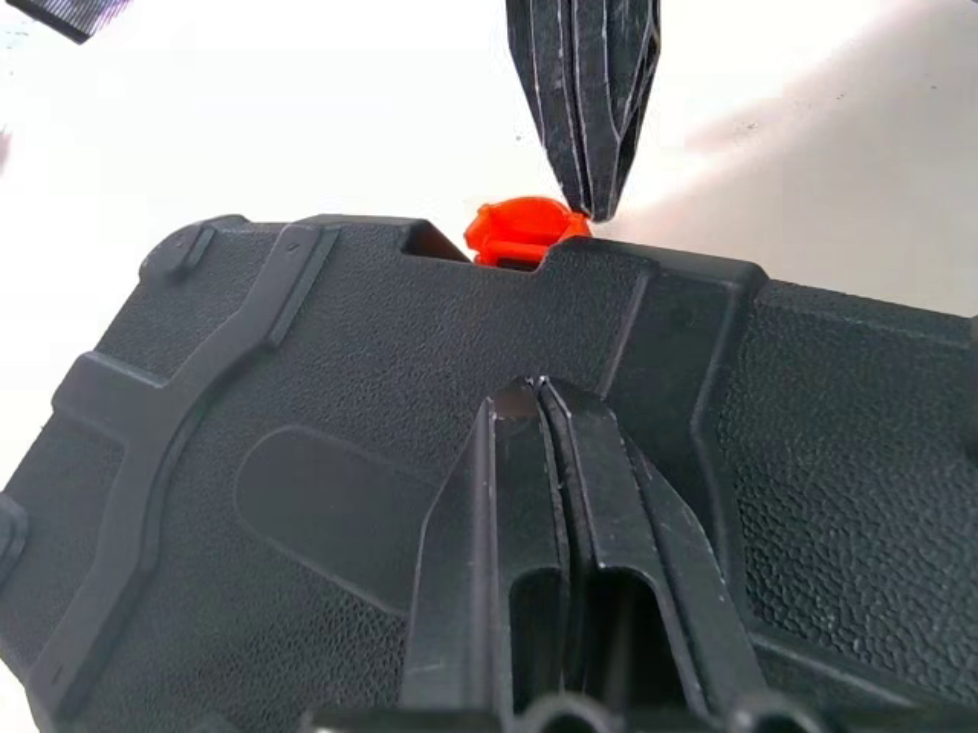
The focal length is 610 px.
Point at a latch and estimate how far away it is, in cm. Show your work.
Position in the image: (518, 229)
Opposite edges: (465, 232), (590, 232)
Size in pixels = 590 - 465 = 125 px
True size: about 2.9 cm
Depth = focal length * true size / size in pixels = 610 * 2.9 / 125 = 14.2 cm
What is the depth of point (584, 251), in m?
0.121
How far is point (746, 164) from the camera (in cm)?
19.3
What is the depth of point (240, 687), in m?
0.105
